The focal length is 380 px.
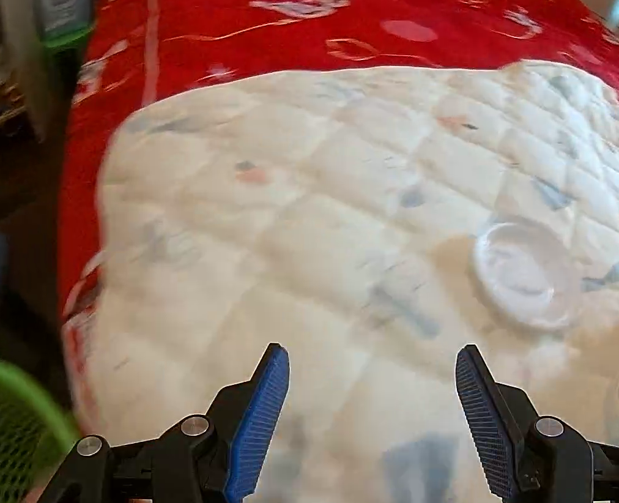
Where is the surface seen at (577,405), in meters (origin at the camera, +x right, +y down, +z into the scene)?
(0.171, 0.102, 0.185)

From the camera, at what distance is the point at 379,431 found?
0.541ft

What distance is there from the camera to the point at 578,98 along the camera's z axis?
0.43 metres

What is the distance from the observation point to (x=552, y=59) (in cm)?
58.6

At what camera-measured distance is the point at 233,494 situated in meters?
0.06

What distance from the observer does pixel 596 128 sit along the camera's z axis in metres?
0.41

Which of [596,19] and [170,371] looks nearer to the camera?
[170,371]

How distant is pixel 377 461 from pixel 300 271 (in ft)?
0.37

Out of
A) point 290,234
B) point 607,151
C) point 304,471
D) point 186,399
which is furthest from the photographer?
point 607,151

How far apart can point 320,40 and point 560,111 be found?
342mm

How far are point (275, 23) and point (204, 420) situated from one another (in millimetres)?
541

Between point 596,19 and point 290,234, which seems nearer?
point 290,234

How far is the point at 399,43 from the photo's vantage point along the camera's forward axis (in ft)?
1.56

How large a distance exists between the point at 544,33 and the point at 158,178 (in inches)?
37.12

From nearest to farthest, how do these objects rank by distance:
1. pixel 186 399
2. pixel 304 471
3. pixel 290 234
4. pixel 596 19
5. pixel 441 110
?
pixel 304 471 < pixel 186 399 < pixel 290 234 < pixel 441 110 < pixel 596 19

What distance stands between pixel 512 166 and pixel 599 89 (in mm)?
408

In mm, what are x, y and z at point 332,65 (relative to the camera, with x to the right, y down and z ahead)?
(21, -222, 414)

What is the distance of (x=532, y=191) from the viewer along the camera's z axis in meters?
0.30

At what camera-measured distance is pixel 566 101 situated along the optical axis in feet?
1.37

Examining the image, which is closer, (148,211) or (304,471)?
(304,471)

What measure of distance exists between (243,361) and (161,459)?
0.12 meters

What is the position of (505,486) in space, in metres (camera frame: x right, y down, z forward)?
(0.038, 0.049, 0.058)

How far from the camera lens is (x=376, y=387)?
0.18m
